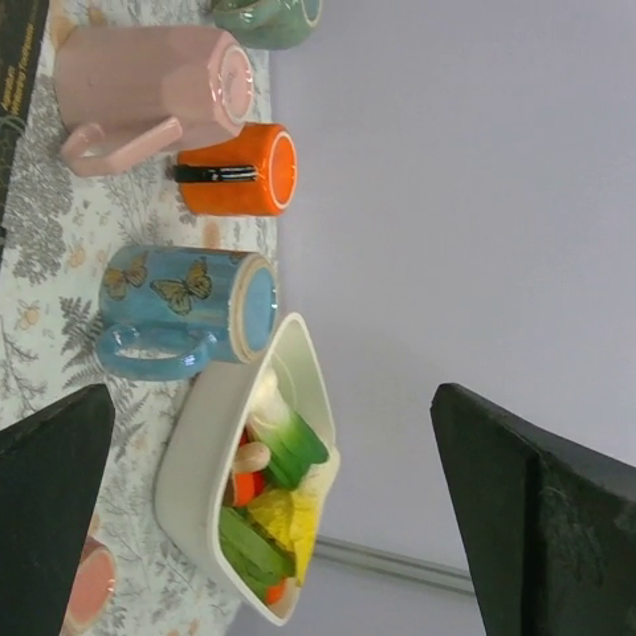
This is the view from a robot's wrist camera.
If the photo is trimmed a little at a time from the top, which of the blue mug at (188, 297) or the pink mug at (154, 82) gets cut off first? the pink mug
Would the NumPy slice img[:, img.shape[1] // 2:] include the pink mug at (154, 82)? no
